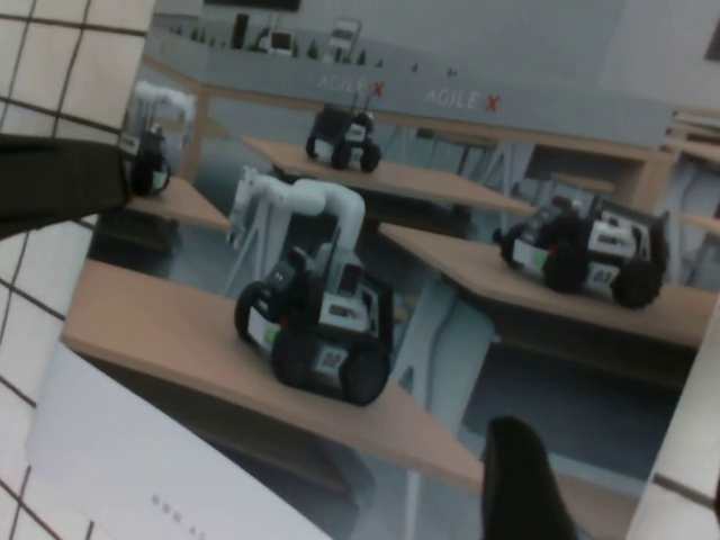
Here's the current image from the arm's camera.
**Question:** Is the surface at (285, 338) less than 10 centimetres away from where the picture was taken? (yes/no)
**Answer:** No

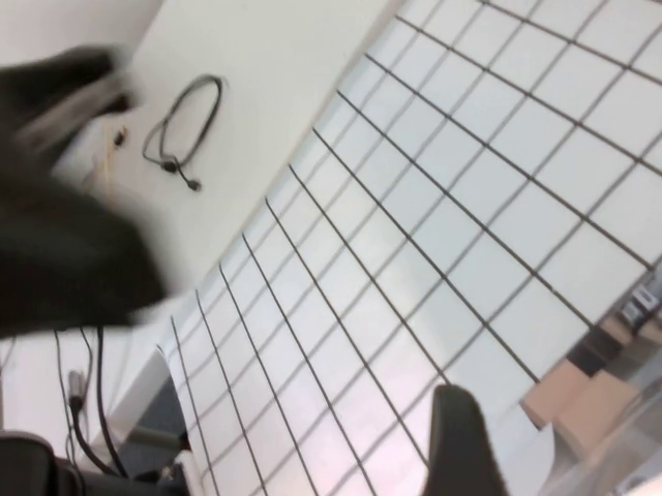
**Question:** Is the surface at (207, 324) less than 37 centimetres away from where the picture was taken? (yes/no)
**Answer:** No

